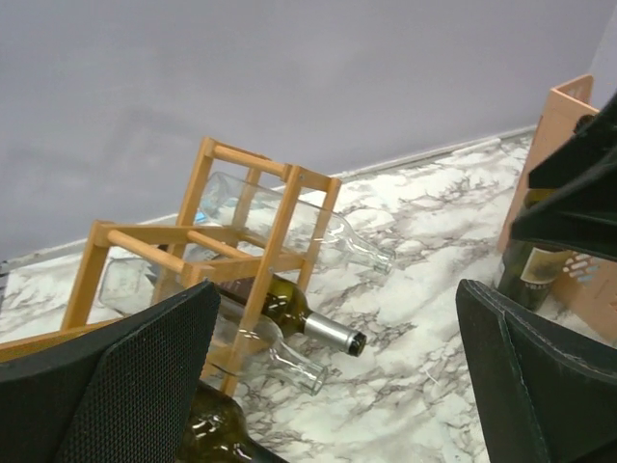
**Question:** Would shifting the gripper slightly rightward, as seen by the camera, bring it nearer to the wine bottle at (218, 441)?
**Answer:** no

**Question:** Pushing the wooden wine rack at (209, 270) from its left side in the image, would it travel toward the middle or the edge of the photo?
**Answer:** the middle

